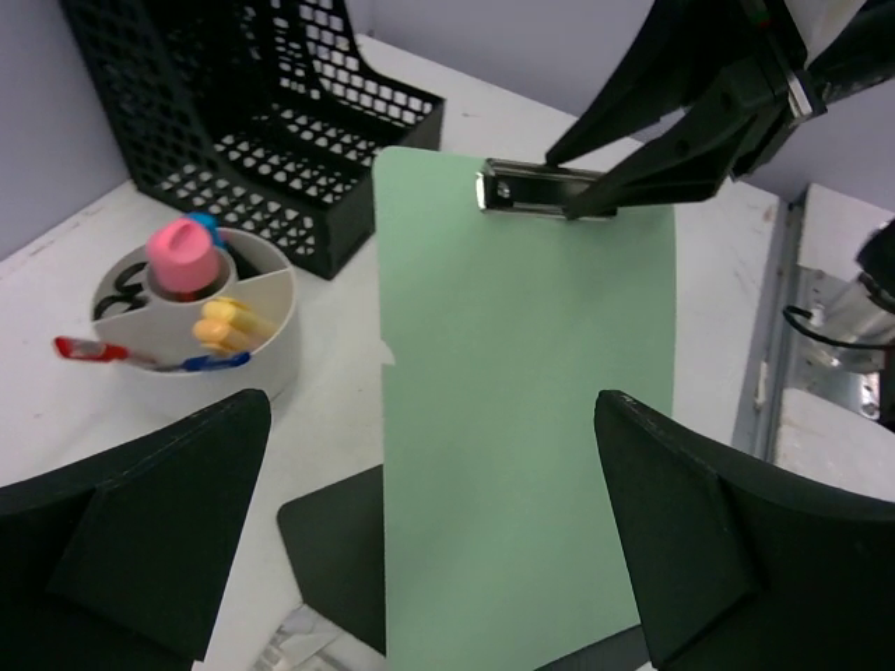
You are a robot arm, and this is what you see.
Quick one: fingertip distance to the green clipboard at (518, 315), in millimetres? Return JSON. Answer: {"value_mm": 156}
